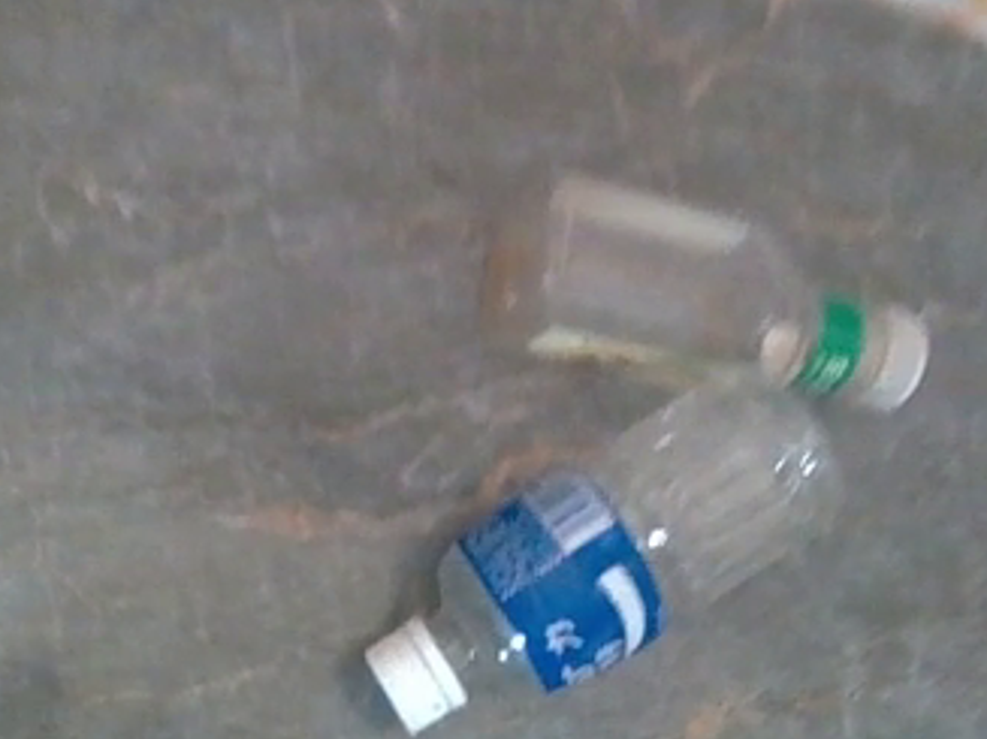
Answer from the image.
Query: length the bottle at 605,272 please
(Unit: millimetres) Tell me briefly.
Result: Estimated 165 millimetres.
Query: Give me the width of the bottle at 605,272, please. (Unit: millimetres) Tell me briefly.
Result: Somewhere near 58 millimetres.
